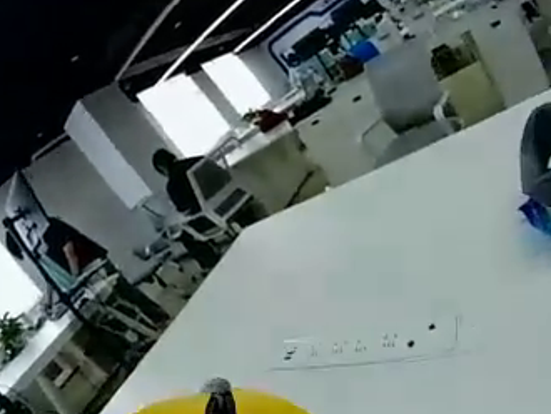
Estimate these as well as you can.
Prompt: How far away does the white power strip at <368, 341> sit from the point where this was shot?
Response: About 44.3 cm.

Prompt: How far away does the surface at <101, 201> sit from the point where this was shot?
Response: About 446.9 cm.

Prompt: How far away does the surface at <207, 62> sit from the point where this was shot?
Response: About 525.8 cm.

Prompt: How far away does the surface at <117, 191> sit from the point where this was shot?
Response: About 455.9 cm.

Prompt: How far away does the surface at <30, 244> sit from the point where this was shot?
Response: About 173.2 cm.

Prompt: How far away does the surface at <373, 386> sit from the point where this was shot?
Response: About 36.9 cm.

